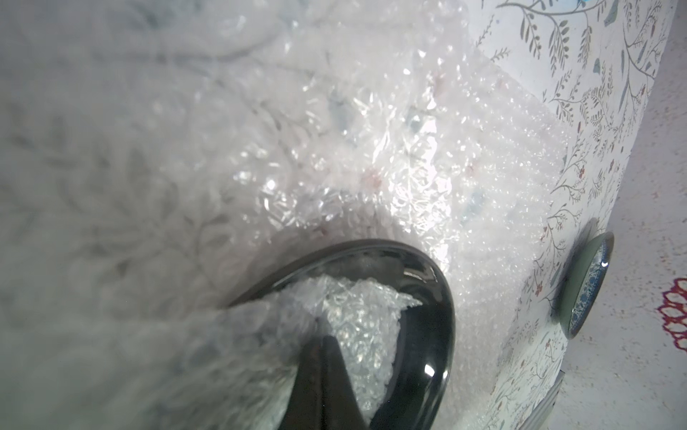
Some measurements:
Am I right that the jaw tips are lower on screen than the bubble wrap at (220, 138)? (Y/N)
Y
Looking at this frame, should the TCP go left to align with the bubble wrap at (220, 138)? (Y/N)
Y
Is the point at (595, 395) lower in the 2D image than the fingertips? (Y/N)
Y
